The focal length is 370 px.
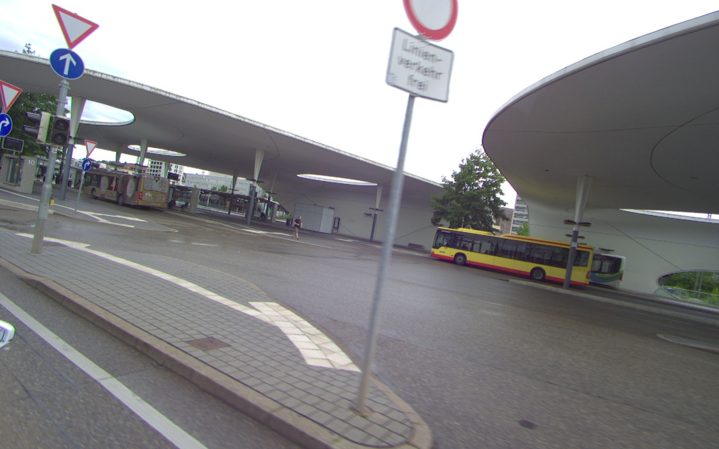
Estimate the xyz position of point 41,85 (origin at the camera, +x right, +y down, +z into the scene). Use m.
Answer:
(-21.13, -9.51, 24.43)

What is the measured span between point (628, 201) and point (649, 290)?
50.6 ft

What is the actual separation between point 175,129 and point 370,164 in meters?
17.0

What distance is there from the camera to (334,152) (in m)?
31.3

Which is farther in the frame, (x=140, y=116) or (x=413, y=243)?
(x=413, y=243)

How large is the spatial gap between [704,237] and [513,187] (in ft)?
60.9

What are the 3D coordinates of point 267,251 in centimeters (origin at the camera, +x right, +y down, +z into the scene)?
(-415, 72, 1638)

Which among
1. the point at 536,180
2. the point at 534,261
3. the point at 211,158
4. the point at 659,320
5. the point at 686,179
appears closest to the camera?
the point at 659,320

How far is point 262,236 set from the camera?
24.4 meters

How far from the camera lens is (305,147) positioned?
30.7m

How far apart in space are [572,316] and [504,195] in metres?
23.8

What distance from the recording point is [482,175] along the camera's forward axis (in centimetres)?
3253

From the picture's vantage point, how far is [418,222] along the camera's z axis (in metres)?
49.8

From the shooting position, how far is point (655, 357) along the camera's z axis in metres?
7.21

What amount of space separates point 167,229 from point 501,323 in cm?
1627

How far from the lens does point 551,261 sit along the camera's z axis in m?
27.4

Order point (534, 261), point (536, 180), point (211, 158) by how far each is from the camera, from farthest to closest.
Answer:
1. point (211, 158)
2. point (534, 261)
3. point (536, 180)

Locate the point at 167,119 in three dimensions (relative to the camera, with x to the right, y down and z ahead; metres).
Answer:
(-14.58, -8.36, 27.80)

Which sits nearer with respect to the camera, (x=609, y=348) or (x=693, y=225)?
(x=609, y=348)

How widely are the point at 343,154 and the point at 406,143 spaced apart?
2935 cm

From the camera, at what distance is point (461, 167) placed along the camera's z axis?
114 ft

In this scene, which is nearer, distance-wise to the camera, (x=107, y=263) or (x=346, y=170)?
(x=107, y=263)

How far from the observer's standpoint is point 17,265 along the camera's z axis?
6.54 metres
